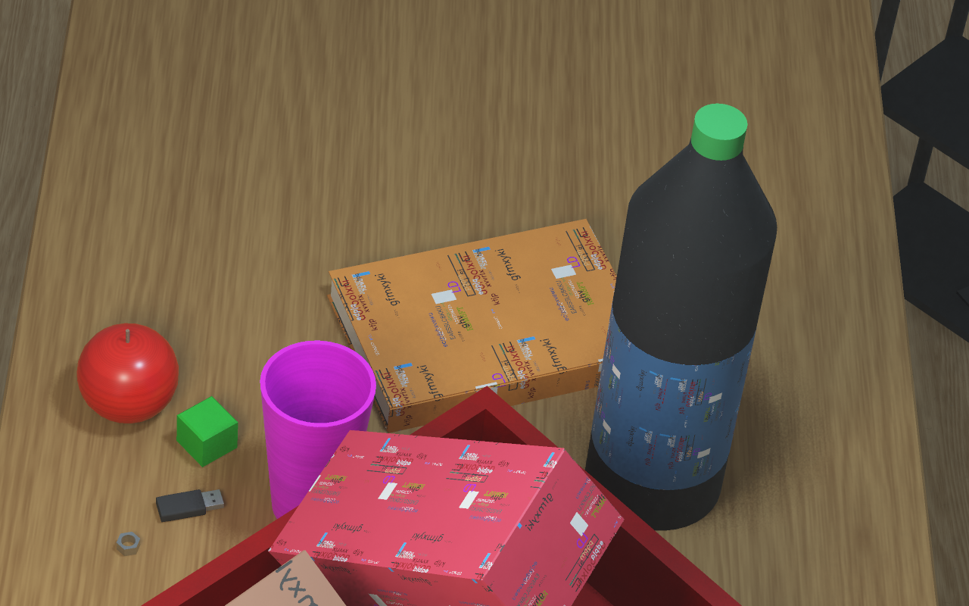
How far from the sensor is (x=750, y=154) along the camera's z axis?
2.117 metres

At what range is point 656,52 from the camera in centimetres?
218.3

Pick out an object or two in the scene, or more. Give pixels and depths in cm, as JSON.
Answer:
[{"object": "box", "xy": [450, 523], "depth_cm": 162.4}, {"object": "nut", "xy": [130, 538], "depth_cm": 182.8}]

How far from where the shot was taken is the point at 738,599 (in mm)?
1838

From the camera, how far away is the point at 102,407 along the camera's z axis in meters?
1.866

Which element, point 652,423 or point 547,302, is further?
point 547,302

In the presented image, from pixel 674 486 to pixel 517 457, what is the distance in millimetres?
234

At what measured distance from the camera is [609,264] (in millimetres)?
1996

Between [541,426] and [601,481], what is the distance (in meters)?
0.075

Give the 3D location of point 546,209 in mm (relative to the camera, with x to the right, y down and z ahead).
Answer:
(43, -65, 2061)

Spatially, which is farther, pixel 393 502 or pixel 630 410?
pixel 630 410

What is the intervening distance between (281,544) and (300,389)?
145mm

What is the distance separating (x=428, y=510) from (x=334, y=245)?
16.20 inches

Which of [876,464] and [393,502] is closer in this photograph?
[393,502]

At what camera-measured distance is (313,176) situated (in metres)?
2.064

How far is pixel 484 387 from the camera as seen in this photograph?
1.841m

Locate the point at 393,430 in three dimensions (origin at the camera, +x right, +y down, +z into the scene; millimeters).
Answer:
(-59, 82, 1908)

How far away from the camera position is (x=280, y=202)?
6.707ft
